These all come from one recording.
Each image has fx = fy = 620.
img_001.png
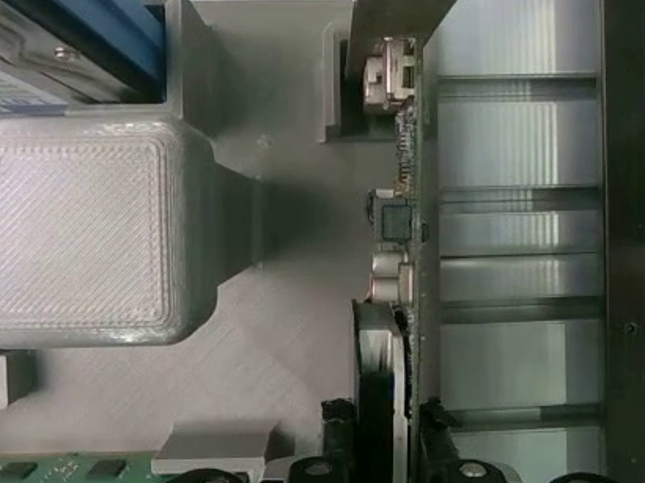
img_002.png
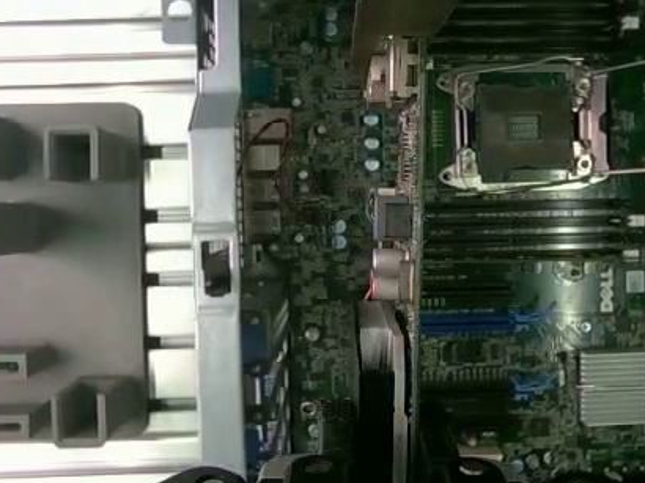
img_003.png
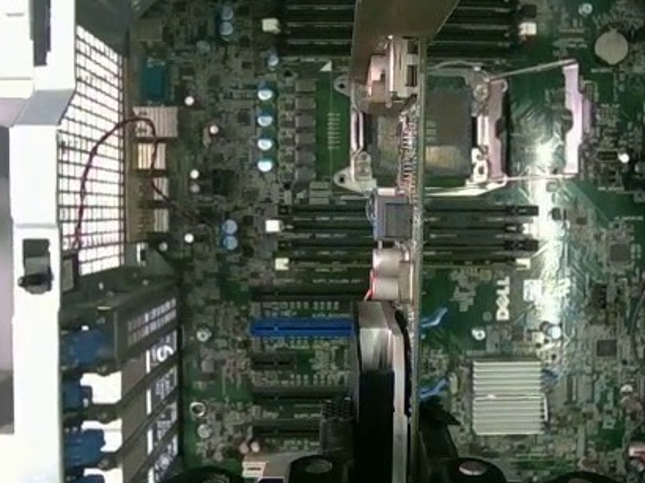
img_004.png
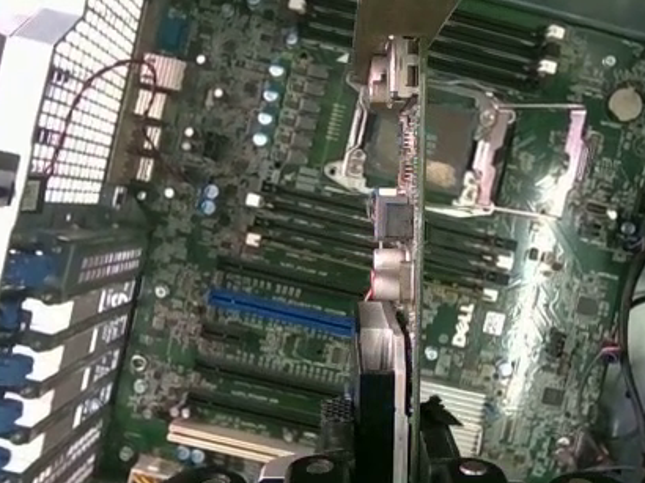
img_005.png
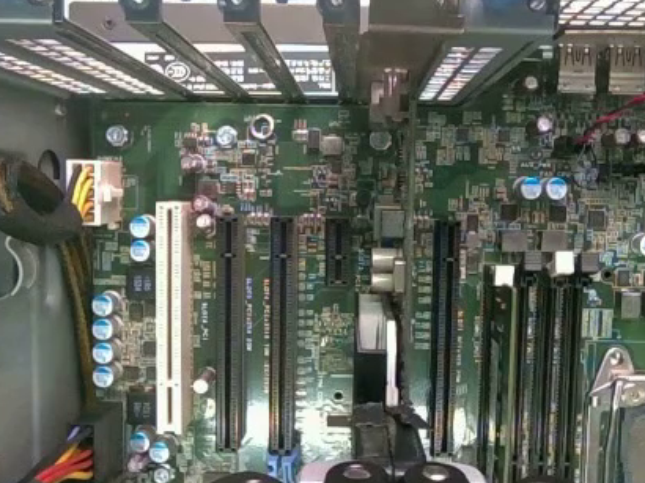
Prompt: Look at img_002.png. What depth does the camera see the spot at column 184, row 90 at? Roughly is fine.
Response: It's 39 centimeters away.

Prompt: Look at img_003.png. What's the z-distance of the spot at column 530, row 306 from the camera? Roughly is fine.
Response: Roughly 37 centimeters from the viewpoint.

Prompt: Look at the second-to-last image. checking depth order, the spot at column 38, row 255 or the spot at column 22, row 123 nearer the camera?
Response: The spot at column 22, row 123 is nearer.

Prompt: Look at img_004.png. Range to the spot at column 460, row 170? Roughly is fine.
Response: It's 36 centimeters away.

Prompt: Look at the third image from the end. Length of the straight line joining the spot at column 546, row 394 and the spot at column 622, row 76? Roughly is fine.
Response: Straight line: 20 centimeters.

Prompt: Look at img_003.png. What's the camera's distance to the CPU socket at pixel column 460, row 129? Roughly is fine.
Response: Close to 36 centimeters.

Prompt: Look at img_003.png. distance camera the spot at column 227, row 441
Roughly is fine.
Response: Maybe 38 centimeters.

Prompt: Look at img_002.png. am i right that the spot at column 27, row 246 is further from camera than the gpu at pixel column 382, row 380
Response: yes

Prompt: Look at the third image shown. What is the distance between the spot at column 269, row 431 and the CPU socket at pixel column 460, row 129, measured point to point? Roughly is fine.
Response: The distance is about 21 centimeters.

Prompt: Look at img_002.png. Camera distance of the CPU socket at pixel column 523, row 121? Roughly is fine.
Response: Maybe 36 centimeters.

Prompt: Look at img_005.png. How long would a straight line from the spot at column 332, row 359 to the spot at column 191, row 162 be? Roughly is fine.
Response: About 9 centimeters apart.

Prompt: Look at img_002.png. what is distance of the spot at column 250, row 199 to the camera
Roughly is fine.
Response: The depth is 35 centimeters.

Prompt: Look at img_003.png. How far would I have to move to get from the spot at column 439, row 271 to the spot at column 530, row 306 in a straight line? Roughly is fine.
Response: 6 centimeters or so.

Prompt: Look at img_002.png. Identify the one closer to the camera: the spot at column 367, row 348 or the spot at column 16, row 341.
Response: The spot at column 367, row 348 is the nearer one.

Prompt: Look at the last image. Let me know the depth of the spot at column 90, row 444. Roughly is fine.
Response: Around 23 centimeters.

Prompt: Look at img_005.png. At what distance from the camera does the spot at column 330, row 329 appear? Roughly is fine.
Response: About 24 centimeters.

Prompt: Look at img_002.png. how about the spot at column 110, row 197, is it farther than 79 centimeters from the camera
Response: no

